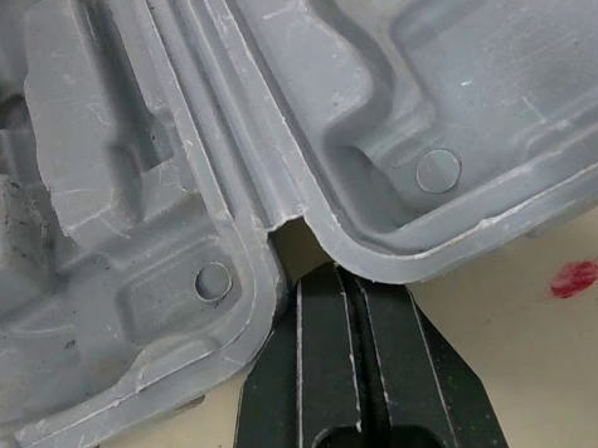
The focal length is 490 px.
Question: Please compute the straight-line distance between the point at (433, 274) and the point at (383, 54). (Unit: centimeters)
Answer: Straight-line distance, the point at (433, 274) to the point at (383, 54): 4.8 centimetres.

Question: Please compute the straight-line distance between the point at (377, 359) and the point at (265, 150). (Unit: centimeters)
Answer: Straight-line distance, the point at (377, 359) to the point at (265, 150): 4.1 centimetres.

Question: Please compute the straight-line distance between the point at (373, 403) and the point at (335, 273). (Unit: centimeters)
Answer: Straight-line distance, the point at (373, 403) to the point at (335, 273): 3.1 centimetres.

